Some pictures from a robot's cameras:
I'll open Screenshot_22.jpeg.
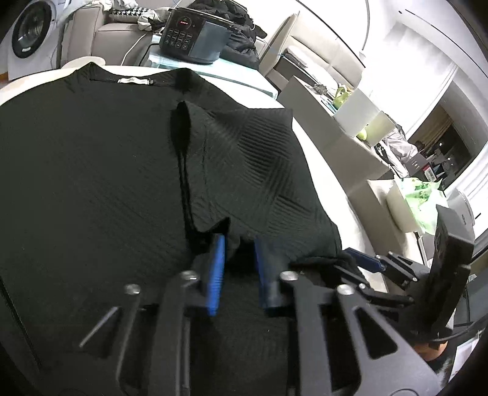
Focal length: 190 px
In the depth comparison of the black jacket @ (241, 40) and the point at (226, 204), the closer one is the point at (226, 204).
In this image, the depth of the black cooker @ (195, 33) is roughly 21.0 in.
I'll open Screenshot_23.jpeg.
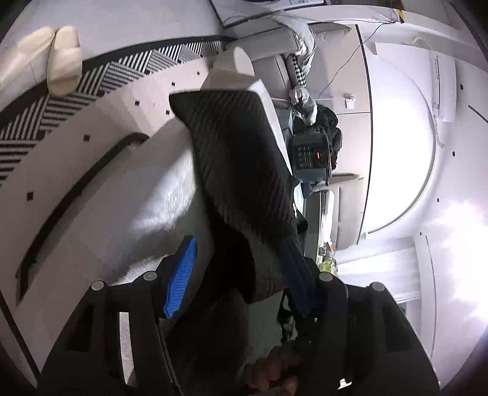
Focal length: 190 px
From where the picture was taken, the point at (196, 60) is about 36.8 in away.
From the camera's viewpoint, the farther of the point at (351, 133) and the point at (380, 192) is the point at (380, 192).
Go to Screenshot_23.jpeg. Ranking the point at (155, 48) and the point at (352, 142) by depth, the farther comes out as the point at (352, 142).
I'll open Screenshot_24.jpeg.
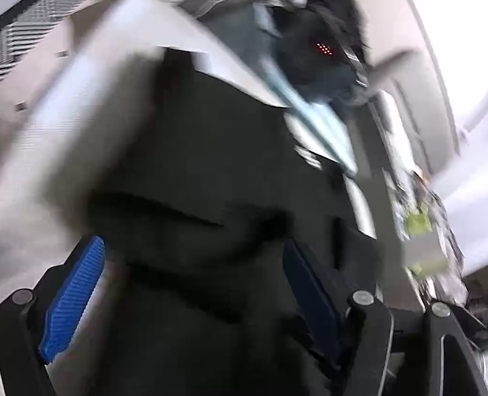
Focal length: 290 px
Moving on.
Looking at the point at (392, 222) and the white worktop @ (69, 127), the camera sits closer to the white worktop @ (69, 127).
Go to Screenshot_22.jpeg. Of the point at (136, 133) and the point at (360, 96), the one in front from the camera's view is the point at (136, 133).
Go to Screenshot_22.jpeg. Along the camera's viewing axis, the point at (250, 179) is 8.1 in out.
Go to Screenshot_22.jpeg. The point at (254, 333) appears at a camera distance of 4.6 in.
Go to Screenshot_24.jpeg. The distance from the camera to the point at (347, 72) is 35.0 in.
